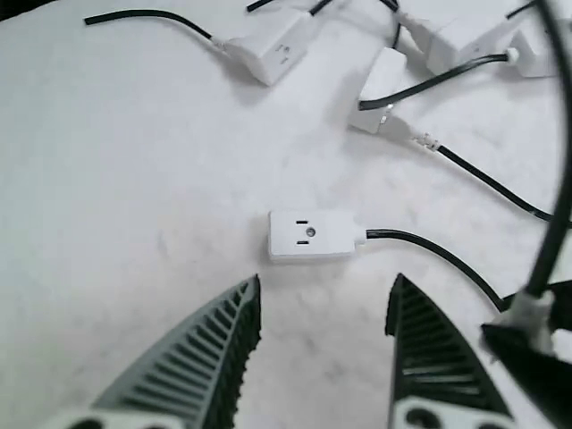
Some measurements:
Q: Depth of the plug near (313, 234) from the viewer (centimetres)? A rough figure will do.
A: That's 22 cm.
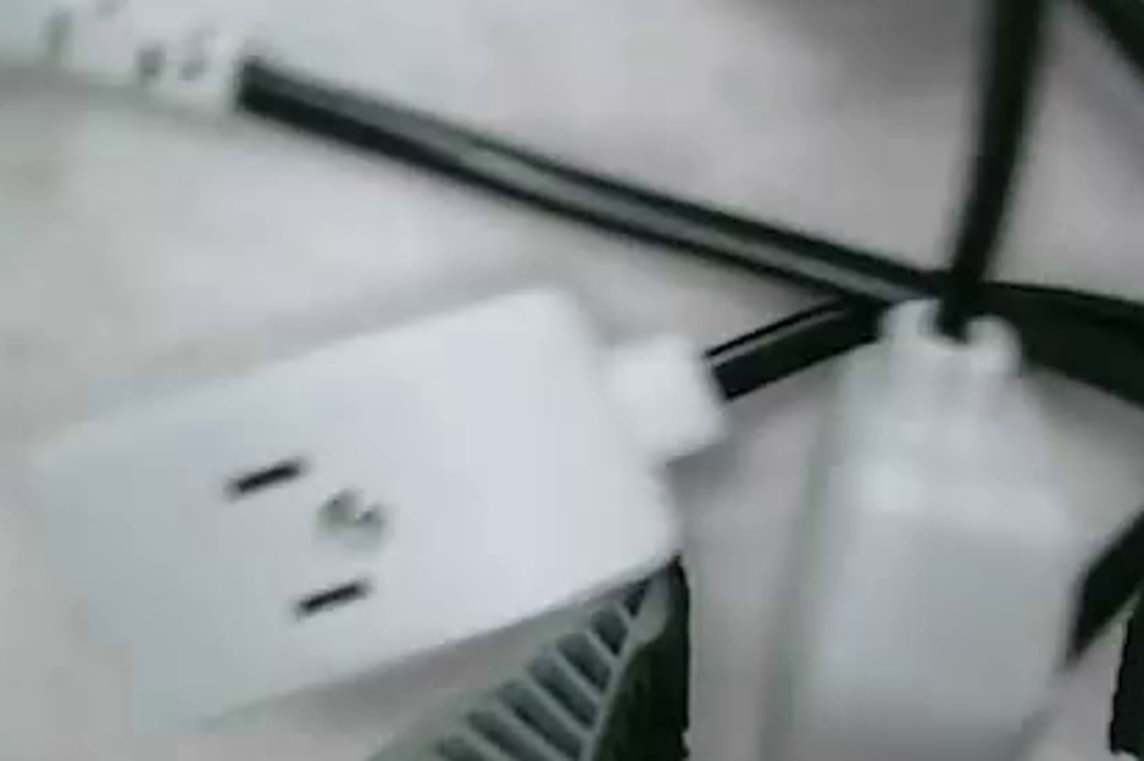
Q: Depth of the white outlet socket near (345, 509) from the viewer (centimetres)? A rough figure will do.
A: That's 11 cm.
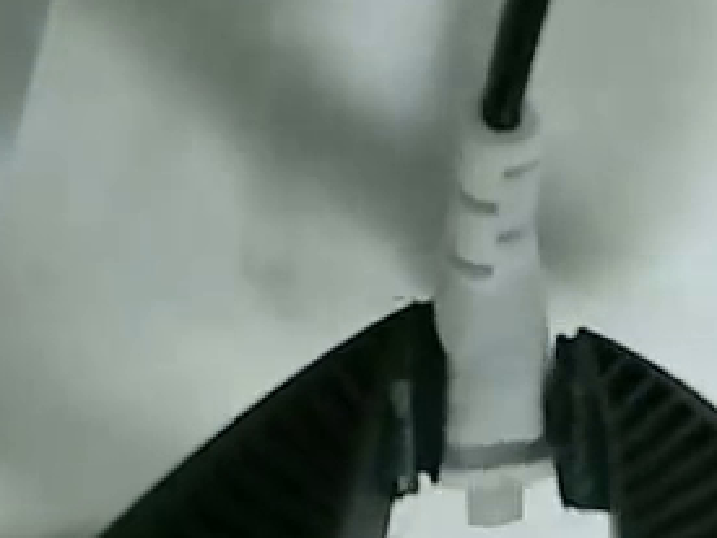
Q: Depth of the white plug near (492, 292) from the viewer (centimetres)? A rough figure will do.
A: That's 12 cm.
